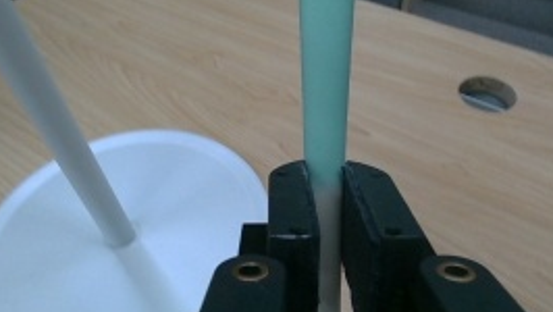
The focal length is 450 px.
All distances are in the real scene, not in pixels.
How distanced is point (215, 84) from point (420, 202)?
0.731 ft

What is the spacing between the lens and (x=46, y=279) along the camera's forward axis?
0.295m

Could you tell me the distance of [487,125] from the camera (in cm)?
37.4

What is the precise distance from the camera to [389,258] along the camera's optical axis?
0.246 feet

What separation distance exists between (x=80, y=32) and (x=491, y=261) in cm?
47.6

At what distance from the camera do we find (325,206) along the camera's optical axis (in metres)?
0.105

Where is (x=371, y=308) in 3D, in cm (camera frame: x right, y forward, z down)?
(1.7, 7.9, 2.7)

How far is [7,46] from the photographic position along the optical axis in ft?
0.625

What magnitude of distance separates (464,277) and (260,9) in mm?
496

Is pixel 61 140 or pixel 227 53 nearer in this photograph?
pixel 61 140

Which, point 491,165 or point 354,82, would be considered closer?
point 491,165

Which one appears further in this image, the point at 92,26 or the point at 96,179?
the point at 92,26

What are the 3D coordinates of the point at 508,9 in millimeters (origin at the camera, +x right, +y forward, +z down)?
(807, 1562, -509)

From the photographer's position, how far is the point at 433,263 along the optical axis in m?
0.072

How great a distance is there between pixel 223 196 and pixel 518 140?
241 millimetres

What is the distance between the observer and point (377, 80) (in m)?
0.424

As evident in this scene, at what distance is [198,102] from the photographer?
1.378ft

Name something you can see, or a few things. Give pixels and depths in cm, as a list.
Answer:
- spatula (329, 78): 8.8 cm
